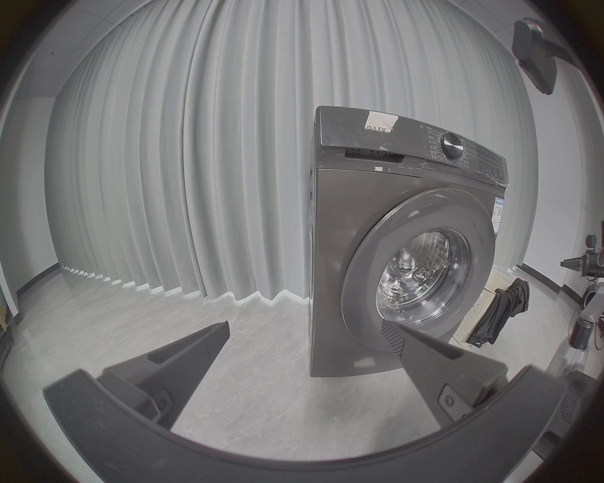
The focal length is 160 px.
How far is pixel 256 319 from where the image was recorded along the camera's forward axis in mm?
832

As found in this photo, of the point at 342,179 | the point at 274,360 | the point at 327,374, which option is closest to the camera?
the point at 342,179

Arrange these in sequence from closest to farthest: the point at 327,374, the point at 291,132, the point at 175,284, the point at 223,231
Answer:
the point at 327,374 → the point at 291,132 → the point at 223,231 → the point at 175,284

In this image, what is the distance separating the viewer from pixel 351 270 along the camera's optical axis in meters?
0.313

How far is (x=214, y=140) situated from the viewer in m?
0.683

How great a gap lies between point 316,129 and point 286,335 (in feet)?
2.701

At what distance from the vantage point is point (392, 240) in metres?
0.296

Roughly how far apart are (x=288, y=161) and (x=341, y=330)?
736 millimetres

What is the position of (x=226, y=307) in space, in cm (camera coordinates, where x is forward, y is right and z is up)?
(90.8, -46.1, -40.5)

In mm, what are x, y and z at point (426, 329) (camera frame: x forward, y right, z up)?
(379, 372, -264)

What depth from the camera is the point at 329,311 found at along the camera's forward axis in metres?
0.388

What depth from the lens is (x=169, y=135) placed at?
0.655m

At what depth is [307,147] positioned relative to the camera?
713 mm

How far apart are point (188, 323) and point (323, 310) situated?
82.7 centimetres

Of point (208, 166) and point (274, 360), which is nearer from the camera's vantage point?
point (274, 360)

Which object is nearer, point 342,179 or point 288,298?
point 342,179

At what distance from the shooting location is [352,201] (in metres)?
0.300

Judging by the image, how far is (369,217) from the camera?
309mm

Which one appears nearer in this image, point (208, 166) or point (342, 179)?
point (342, 179)

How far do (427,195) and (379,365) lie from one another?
0.589m

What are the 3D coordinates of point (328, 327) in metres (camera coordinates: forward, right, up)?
(0.406, 0.073, -0.232)

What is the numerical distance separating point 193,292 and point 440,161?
1364 millimetres

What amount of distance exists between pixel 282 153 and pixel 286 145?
0.147 ft
